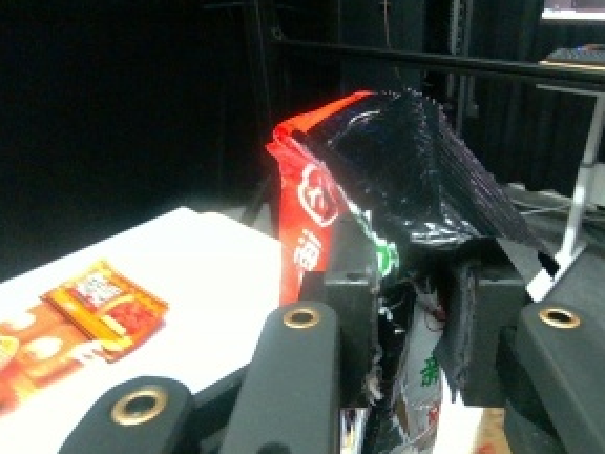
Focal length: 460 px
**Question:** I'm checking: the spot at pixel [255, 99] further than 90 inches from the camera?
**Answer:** no

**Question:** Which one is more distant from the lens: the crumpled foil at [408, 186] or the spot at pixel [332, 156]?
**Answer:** the spot at pixel [332, 156]

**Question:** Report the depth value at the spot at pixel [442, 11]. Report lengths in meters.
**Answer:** 1.664 meters

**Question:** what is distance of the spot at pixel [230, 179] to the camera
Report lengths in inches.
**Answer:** 69.0 inches

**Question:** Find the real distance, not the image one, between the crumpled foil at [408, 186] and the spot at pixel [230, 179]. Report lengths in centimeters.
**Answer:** 168.6 centimeters

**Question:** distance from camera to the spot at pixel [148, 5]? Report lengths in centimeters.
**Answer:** 130.7 centimeters

